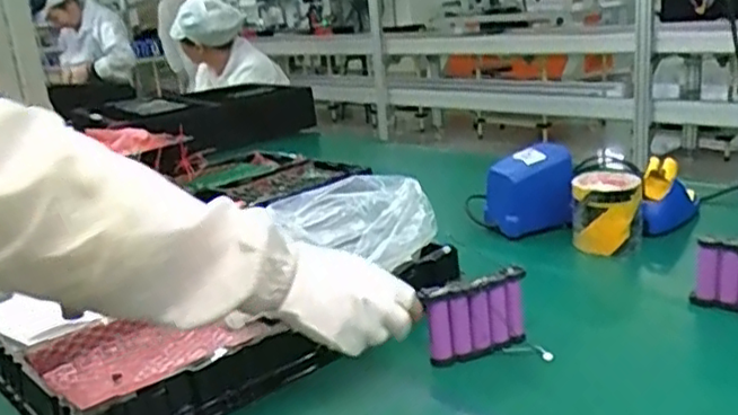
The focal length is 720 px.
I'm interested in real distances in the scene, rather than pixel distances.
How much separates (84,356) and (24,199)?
1.111ft

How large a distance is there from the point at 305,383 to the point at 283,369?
0.026 metres

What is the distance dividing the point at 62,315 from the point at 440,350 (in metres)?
0.432

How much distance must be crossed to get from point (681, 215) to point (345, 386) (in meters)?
0.621

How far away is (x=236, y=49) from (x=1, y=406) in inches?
66.97

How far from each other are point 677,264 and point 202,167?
883 mm

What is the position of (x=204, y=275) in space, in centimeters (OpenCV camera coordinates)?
(-12.7, 5.3, 56.0)

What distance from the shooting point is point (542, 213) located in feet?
3.491

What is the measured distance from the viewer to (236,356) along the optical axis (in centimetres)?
68.7

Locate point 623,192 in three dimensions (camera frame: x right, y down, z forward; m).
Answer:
(0.337, -0.020, 0.958)

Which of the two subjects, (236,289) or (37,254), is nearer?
(37,254)

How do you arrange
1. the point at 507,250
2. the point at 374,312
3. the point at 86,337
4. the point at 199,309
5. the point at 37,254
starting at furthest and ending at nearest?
the point at 507,250
the point at 86,337
the point at 374,312
the point at 199,309
the point at 37,254

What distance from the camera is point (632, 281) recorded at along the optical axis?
976mm

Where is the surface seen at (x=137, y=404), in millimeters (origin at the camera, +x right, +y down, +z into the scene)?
(-203, 172, 633)

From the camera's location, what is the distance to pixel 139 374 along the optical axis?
2.451 feet

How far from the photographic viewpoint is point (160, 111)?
1808 mm

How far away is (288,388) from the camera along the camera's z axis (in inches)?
28.23

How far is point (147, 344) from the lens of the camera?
78.9cm

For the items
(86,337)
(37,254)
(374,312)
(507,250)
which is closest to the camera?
(37,254)

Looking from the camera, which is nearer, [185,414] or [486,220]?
[185,414]

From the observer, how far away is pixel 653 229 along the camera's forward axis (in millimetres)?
1043

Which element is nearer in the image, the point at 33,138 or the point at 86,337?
the point at 33,138

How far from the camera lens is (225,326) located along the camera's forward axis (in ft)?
2.641
